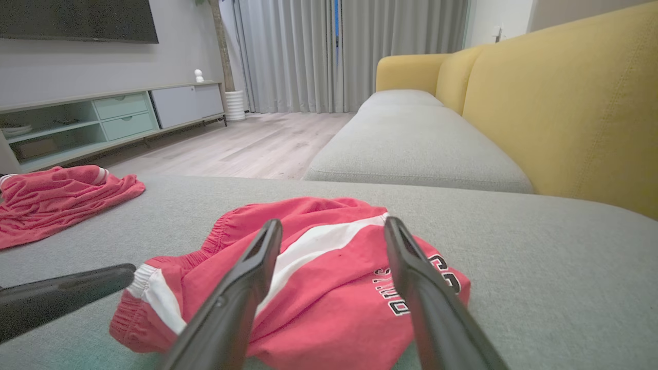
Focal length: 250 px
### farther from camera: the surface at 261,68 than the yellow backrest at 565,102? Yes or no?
Yes.

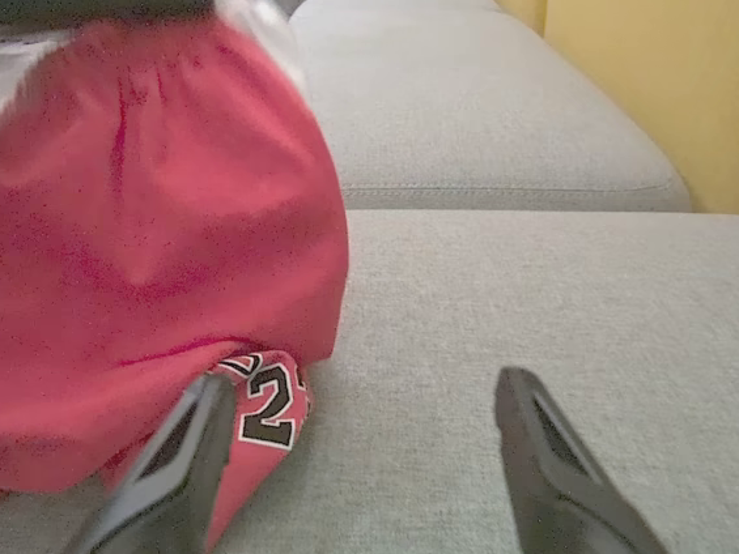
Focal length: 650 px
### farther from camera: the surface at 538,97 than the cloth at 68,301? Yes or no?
Yes.

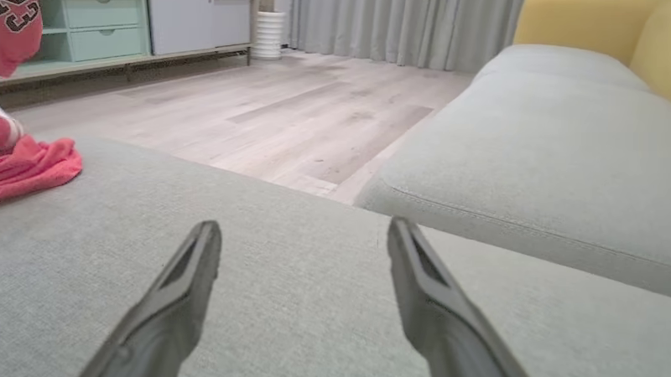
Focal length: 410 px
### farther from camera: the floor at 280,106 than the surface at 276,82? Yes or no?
No.

